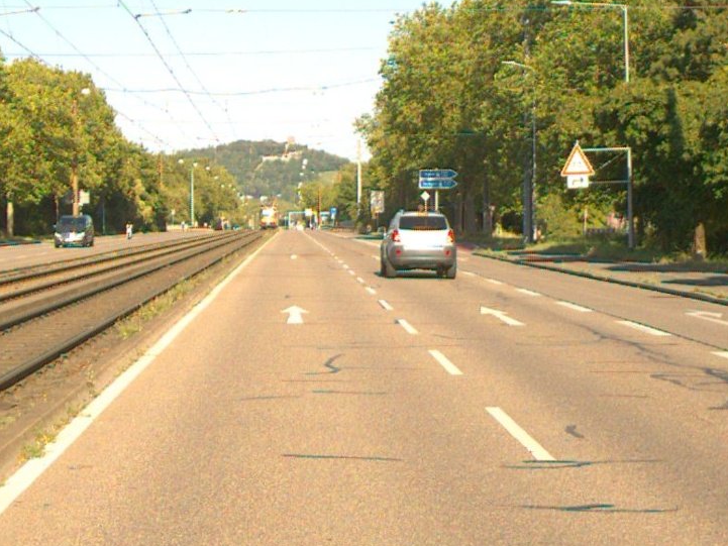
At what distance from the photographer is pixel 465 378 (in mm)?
15844

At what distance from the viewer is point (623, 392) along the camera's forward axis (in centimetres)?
1472

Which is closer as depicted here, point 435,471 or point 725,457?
point 435,471

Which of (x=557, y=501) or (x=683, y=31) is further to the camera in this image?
(x=683, y=31)

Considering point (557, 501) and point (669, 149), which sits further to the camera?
point (669, 149)

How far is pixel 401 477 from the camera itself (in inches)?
388

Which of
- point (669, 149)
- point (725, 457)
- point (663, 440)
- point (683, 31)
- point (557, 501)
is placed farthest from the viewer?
point (683, 31)

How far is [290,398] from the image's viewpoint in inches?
554

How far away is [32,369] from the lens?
17.0 meters

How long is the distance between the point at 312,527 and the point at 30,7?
2740 cm

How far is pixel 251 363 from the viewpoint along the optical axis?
1726 cm

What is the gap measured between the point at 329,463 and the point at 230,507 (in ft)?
5.98

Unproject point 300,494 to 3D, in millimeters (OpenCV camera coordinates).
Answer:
(-356, 1181, 9188)

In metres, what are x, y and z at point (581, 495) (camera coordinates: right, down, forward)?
(1.22, 1.19, 9.25)

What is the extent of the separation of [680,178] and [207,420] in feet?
123

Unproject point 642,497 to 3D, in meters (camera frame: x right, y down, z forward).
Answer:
(1.57, 1.20, 9.26)

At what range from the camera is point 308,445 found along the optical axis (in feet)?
36.8

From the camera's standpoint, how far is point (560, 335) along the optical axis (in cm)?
2188

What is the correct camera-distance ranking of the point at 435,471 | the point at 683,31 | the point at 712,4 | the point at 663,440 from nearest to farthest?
the point at 435,471, the point at 663,440, the point at 683,31, the point at 712,4

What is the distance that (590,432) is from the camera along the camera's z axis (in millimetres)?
11976

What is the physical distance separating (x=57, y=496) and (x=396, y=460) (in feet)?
8.07

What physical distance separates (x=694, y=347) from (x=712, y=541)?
1204 cm

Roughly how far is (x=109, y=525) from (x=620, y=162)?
52.8 metres
